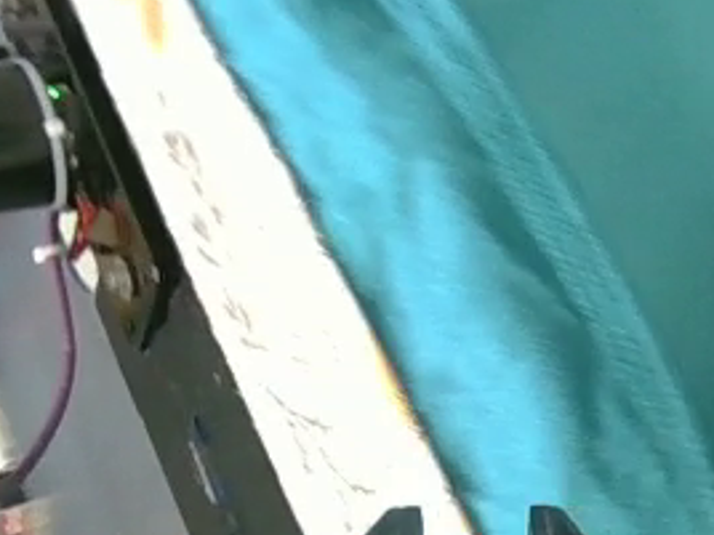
From the camera's point of view, is the surface at column 219, row 147 or the surface at column 97, row 70 farther away?
Answer:
surface at column 97, row 70
distance from camera to the surface at column 217, row 427? I need it in cm.
Answer:
41.8
Could you tell me how far apart the surface at column 675, row 440 and the surface at column 97, row 70 really are? I need it in cm.
Answer:
34.8
Compute the depth of the surface at column 22, row 129 in camera coordinates. I need it in cm.
Answer:
45.4
Seen from the camera, which is farther off, the surface at column 675, row 294 or the surface at column 400, row 288?
Answer:
surface at column 400, row 288
